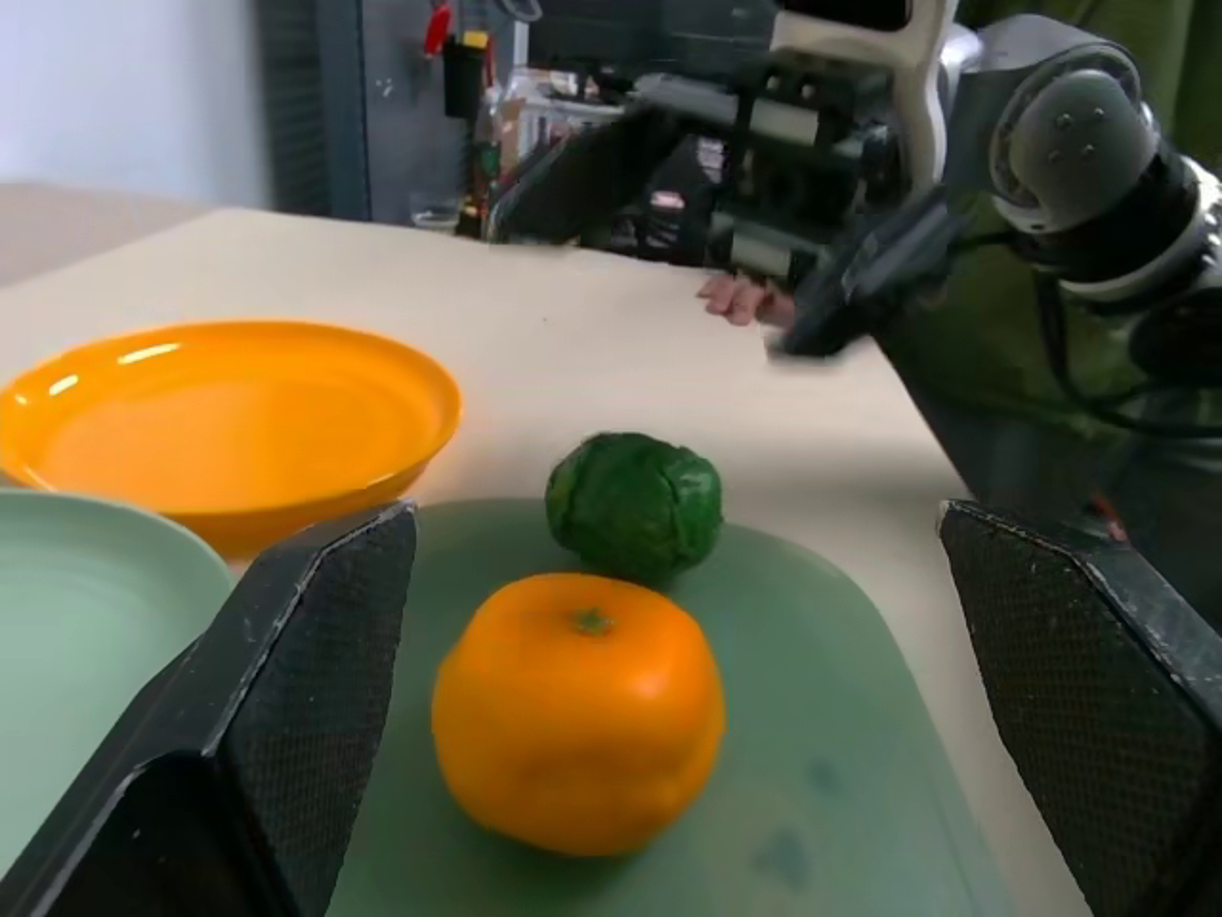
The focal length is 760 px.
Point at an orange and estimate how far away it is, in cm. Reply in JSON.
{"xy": [577, 707], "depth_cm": 16.2}
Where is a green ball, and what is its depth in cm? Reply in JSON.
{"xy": [634, 505], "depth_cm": 25.5}
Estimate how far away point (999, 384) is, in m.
0.799
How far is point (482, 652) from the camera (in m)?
0.175
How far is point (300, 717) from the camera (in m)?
0.066
